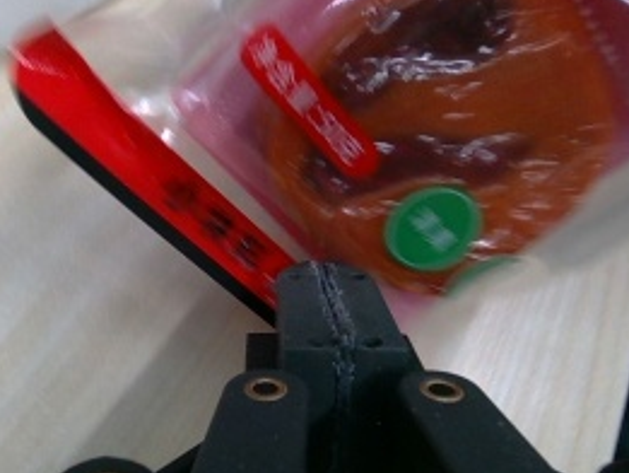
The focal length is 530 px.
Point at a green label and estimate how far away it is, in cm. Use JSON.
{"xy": [432, 230], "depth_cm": 11.1}
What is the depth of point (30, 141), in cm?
13.9
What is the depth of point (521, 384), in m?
0.14
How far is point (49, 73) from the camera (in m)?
0.09
